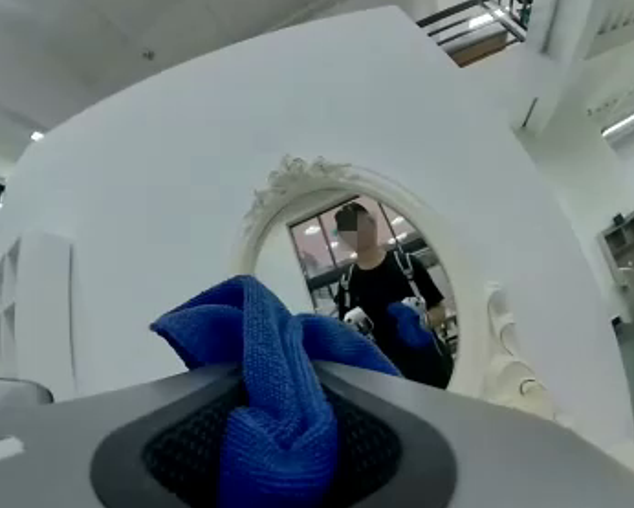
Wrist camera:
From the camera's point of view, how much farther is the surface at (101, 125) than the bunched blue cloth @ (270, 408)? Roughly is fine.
110 centimetres.
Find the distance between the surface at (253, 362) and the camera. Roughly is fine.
9 centimetres.
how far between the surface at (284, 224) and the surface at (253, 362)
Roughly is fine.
62 centimetres.
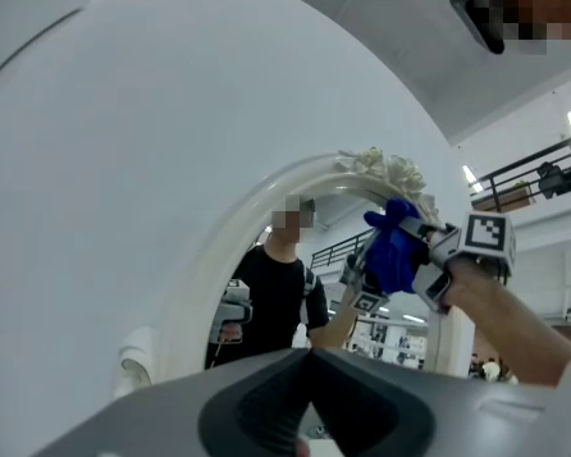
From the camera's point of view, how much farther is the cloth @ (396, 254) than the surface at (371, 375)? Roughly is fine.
23 centimetres.
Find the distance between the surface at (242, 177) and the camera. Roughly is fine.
25 centimetres.
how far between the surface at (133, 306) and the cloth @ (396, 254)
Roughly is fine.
38 centimetres.
